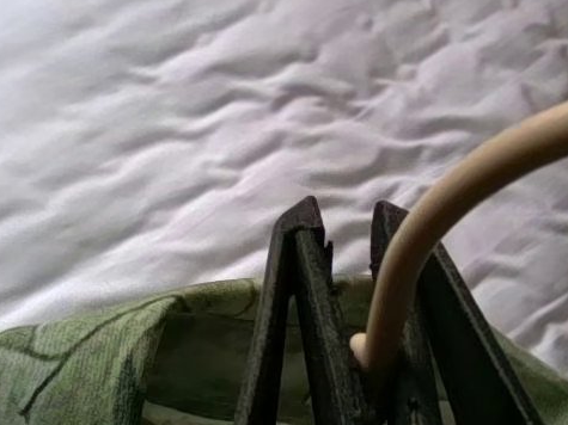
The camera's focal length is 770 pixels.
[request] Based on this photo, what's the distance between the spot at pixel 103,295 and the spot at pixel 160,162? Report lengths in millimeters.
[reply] 120
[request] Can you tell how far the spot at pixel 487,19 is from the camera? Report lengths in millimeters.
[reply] 722
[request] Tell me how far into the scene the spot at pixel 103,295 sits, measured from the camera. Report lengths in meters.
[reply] 0.573
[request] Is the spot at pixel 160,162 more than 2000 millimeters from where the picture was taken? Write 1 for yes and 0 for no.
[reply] 0
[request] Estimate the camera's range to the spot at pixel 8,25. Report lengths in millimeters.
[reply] 674
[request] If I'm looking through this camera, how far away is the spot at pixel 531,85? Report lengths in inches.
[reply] 27.1
